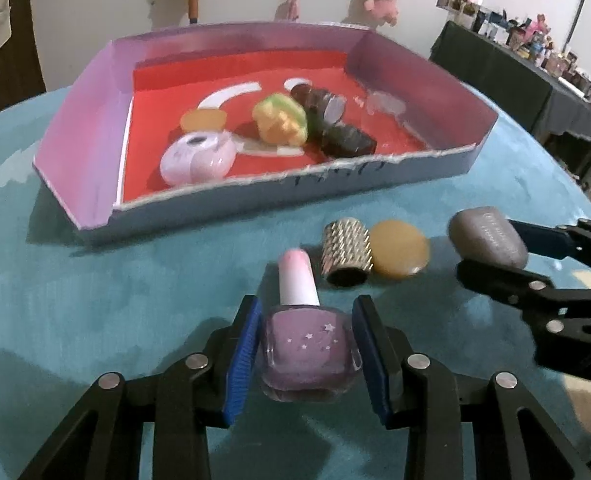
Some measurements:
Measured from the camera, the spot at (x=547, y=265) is 18.7cm away.
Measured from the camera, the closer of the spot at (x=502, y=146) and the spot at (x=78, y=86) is the spot at (x=78, y=86).
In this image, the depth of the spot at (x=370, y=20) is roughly 99.9cm.
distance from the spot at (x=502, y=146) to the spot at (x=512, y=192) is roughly 10.0cm
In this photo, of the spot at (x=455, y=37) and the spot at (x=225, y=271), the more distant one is the spot at (x=455, y=37).
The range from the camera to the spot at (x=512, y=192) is 23.9cm.
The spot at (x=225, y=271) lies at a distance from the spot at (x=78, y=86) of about 16.8cm.
